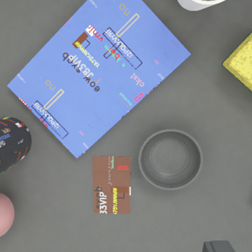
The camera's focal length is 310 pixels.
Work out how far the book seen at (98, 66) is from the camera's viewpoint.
Estimated at 40.2 centimeters.

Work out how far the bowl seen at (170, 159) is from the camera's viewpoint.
Estimated at 42.5 centimeters.

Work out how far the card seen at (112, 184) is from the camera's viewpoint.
Estimated at 43.8 centimeters.

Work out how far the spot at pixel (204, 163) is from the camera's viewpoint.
Estimated at 42.8 centimeters.

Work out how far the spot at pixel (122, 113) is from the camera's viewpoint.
Estimated at 41.1 centimeters.

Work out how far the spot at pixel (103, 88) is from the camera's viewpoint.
Estimated at 40.7 centimeters.

